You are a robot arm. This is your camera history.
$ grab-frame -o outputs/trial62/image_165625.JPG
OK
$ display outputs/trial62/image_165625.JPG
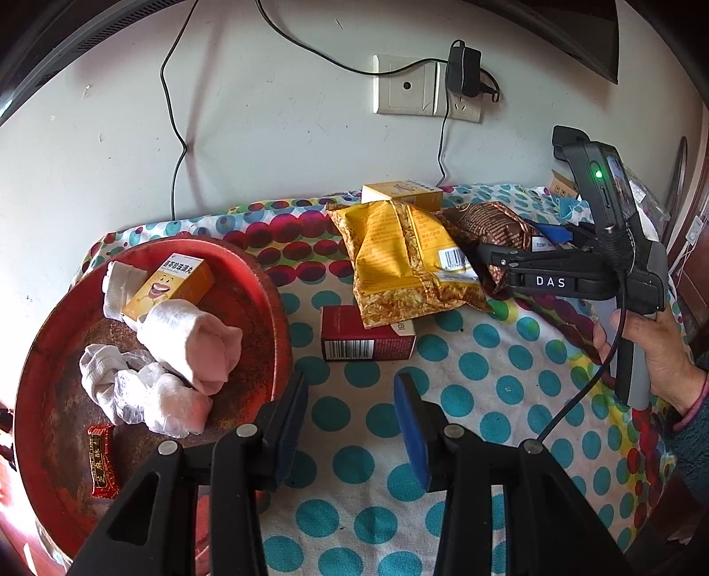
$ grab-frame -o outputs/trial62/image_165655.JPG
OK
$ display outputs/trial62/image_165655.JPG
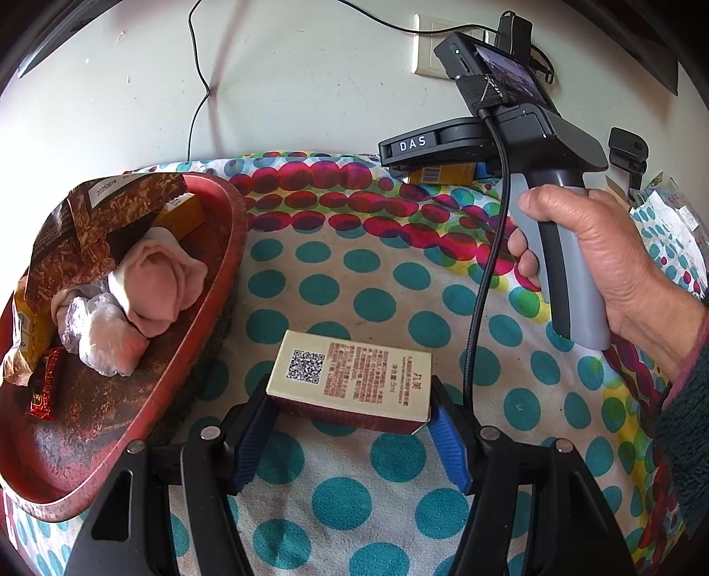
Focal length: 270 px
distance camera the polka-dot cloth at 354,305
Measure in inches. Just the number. 6.2
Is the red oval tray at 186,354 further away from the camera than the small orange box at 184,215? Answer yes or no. no
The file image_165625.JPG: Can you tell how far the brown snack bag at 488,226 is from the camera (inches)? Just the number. 9.2
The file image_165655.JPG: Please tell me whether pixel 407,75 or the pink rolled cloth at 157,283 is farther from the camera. pixel 407,75
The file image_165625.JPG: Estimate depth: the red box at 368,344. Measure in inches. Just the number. 7.0
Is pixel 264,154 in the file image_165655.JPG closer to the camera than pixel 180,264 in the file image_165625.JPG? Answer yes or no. no
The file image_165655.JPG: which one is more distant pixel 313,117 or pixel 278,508 pixel 313,117
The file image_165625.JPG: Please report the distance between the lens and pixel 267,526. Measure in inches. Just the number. 4.5
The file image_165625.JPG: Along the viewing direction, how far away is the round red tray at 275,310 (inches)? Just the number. 6.8
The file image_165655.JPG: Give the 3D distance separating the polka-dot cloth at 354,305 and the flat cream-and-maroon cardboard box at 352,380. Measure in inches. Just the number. 2.6
